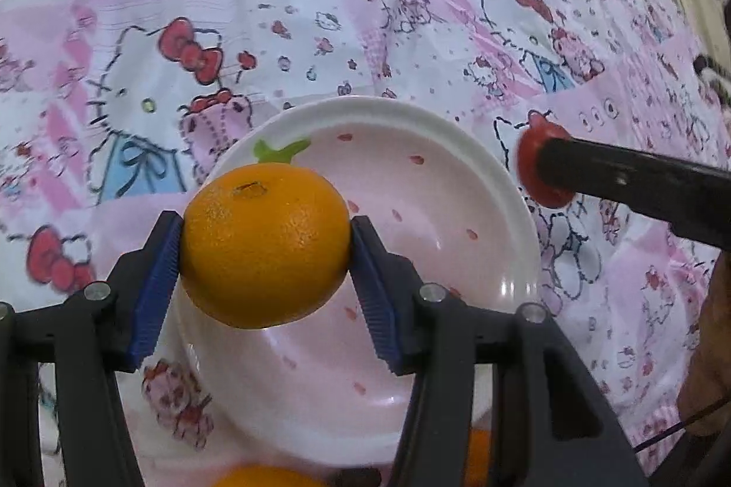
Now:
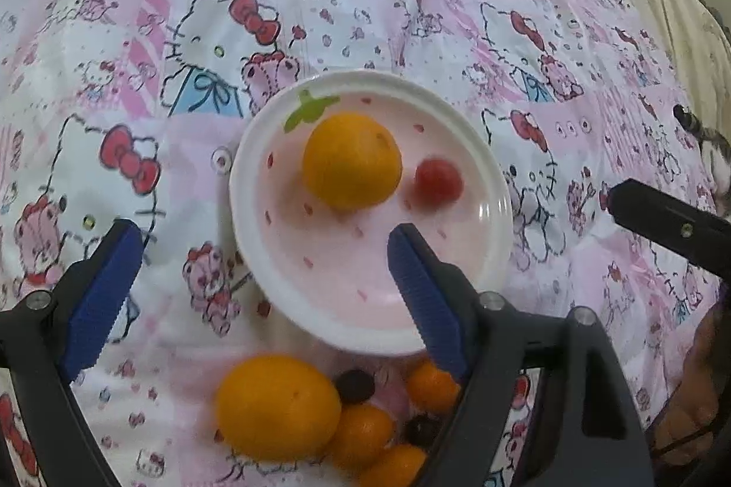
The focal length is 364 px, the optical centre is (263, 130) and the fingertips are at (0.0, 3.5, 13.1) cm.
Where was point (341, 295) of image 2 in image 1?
[334, 395]
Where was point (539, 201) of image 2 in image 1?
[570, 225]
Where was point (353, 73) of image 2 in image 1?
[323, 105]
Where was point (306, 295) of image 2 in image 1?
[286, 408]
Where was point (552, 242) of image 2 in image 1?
[587, 269]
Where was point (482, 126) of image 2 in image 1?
[496, 142]
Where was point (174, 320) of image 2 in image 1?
[146, 435]
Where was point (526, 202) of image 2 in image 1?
[556, 230]
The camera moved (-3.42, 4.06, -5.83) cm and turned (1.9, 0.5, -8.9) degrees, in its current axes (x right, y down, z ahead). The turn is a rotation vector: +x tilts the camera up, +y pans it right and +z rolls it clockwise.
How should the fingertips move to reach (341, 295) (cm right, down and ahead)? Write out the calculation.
In image 1: (334, 395)
Lens distortion: too large to triangulate
Estimated depth: about 19.9 cm
Right of the camera: about 4.7 cm
Down from the camera: about 9.9 cm
From the fingertips = (right, down, depth) - fingertips = (4.7, 9.9, 19.9) - (0.0, 3.5, 13.1) = (4.7, 6.4, 6.8) cm
Between the fingers? no
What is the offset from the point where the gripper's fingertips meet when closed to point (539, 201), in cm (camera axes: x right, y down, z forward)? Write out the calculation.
In image 1: (570, 225)
Lens distortion: too large to triangulate
Estimated depth: about 22.5 cm
Right of the camera: about 22.0 cm
Down from the camera: about 5.7 cm
From the fingertips = (right, down, depth) - fingertips = (22.0, 5.7, 22.5) - (0.0, 3.5, 13.1) = (22.0, 2.2, 9.4) cm
Between the fingers? no
